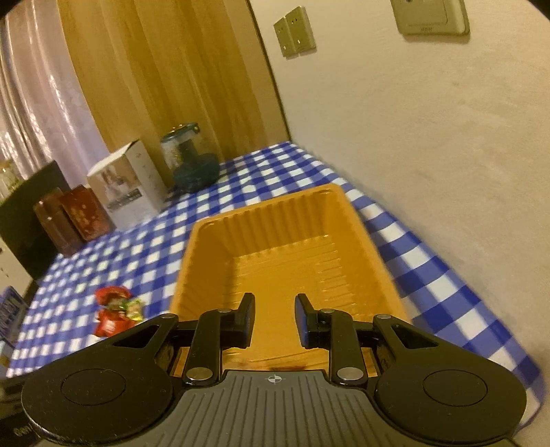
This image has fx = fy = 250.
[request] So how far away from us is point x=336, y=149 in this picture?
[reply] 47 cm
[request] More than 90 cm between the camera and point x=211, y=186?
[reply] No
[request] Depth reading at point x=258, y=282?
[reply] 33 cm
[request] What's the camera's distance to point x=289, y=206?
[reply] 35 cm
